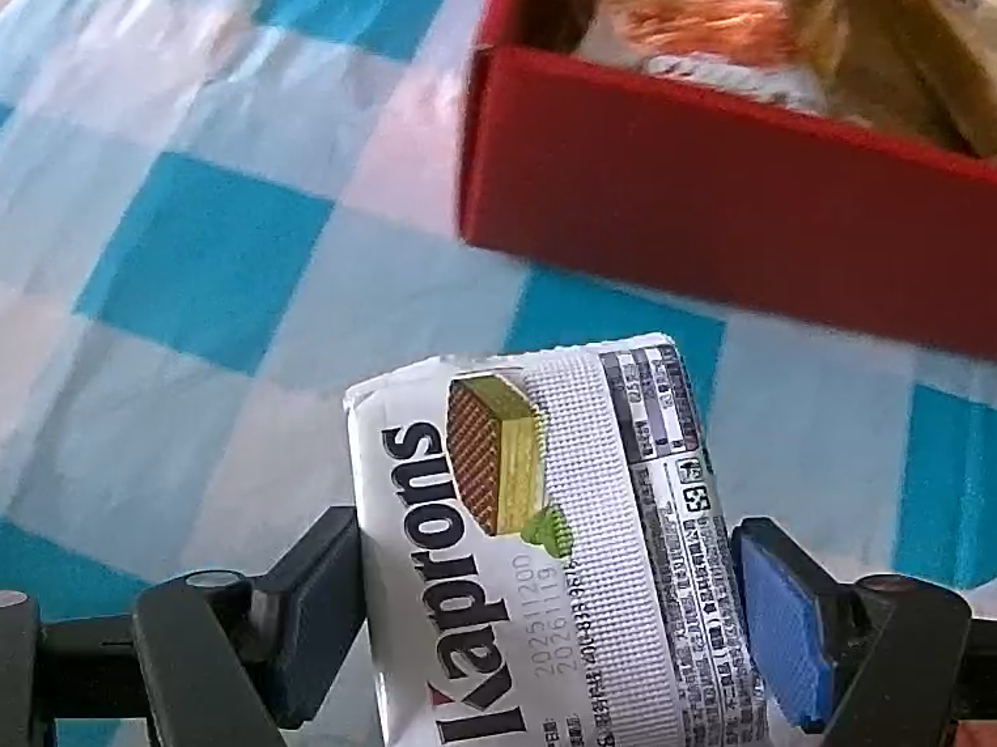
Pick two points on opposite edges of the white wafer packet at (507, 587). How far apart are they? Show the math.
Actual span ≈ 5.3 cm
Edge pixels: (368, 603), (731, 564)
Apparent span = sqrt((731 - 368)^2 + (603 - 564)^2) = 365 px
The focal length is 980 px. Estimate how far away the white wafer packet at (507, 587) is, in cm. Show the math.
Depth = focal length * actual span / apparent span = 980 * 5.3 / 365 = 14.2 cm
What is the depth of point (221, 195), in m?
0.254
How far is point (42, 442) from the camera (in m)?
0.214
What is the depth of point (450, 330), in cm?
24.5
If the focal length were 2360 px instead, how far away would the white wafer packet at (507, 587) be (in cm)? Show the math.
Depth = focal length * actual span / apparent span = 2360 * 5.3 / 365 = 34.3 cm
